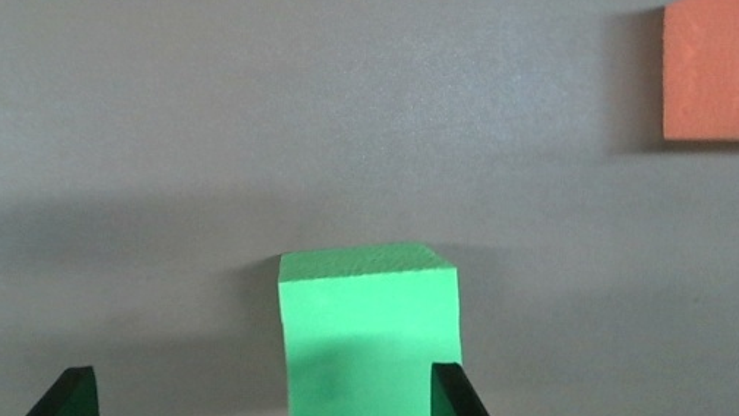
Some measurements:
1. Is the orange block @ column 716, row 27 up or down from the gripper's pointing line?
up
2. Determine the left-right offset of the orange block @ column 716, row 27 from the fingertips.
right by 6.8 inches
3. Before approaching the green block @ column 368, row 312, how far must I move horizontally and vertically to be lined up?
right by 1.3 inches; up by 0.4 inches
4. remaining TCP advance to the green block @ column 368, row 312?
0.9 inches
